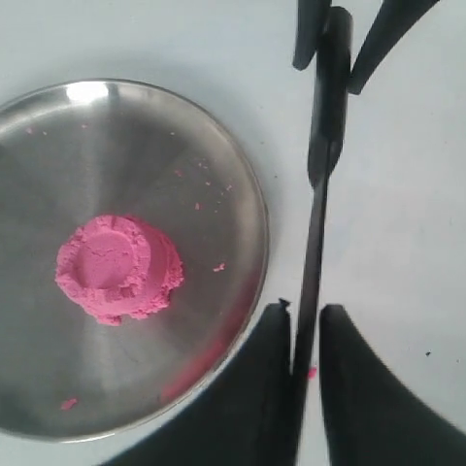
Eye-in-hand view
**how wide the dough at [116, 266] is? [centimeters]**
The dough at [116, 266]: about 8.1 centimeters.

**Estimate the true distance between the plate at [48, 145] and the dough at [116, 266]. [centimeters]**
Around 13.3 centimeters.

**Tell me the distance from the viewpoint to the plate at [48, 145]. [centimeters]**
Roughly 38.3 centimeters from the viewpoint.

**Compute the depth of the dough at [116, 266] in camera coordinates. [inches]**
Approximately 12.7 inches.

